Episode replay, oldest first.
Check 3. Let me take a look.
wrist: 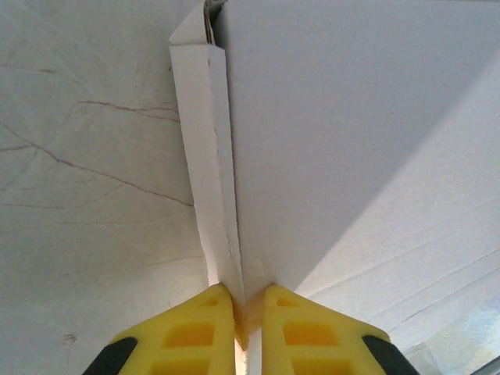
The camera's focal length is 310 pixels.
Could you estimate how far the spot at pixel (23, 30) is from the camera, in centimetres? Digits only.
6.3
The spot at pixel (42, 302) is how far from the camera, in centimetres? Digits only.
8.5
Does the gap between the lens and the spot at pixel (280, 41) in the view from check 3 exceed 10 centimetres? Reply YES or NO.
NO
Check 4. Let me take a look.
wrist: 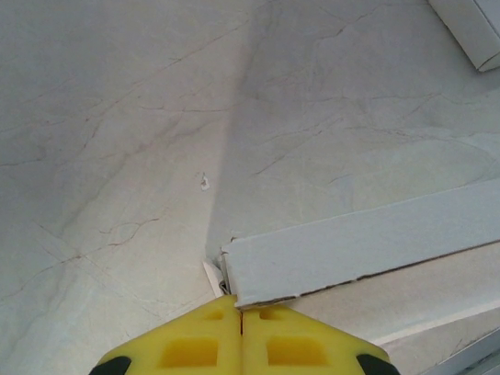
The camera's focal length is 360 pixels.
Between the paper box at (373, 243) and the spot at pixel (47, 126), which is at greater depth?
spot at pixel (47, 126)
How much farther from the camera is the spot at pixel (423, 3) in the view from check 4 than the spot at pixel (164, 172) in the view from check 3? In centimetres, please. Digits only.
20.5
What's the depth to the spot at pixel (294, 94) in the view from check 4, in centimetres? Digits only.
25.9
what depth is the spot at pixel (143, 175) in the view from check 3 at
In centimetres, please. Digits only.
8.7
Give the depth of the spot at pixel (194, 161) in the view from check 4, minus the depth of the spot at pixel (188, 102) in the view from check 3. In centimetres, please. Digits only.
16.2
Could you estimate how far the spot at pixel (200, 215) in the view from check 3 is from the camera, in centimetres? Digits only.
9.3
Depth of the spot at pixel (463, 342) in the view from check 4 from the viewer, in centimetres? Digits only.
23.4
